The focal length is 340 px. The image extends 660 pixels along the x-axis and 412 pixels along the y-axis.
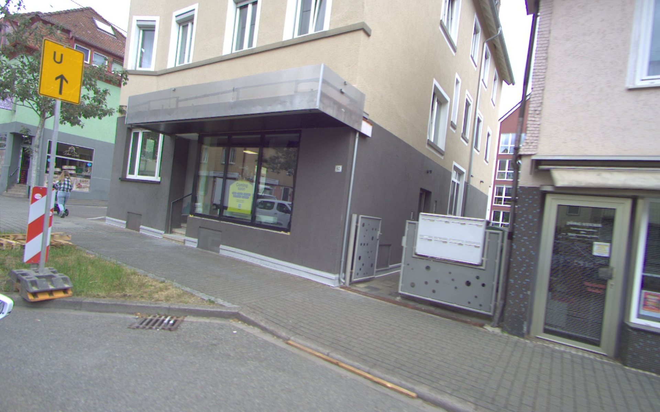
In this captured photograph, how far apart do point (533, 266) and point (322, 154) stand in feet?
13.5

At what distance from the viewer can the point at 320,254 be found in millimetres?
6761

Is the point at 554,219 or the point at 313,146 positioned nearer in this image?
the point at 554,219

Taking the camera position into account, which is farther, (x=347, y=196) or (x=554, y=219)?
(x=347, y=196)

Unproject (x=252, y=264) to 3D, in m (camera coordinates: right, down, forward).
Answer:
(-1.78, 1.07, 7.67)

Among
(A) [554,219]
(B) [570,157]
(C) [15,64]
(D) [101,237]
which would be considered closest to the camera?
(B) [570,157]

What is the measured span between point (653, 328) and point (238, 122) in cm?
752

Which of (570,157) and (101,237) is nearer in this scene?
(570,157)

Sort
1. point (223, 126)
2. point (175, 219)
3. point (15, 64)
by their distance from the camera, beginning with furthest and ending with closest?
1. point (175, 219)
2. point (223, 126)
3. point (15, 64)

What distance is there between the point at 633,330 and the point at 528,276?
1.23 meters

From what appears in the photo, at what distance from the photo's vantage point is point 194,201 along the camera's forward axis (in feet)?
30.0

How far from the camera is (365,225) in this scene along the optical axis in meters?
7.26

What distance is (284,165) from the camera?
467 inches

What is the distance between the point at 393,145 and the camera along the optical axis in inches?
317

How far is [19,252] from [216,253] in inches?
143

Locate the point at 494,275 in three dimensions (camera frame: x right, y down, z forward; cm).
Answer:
(259, 92, 538)

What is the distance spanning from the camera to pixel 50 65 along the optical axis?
3.95m

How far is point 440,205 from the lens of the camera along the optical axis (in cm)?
1169

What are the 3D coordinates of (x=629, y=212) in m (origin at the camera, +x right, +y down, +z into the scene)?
(3.94, -0.04, 4.49)

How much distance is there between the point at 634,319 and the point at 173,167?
1044cm

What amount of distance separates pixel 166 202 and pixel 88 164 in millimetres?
16131

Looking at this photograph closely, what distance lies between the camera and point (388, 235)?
27.4 ft

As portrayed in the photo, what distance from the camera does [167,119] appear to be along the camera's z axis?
7.81 meters
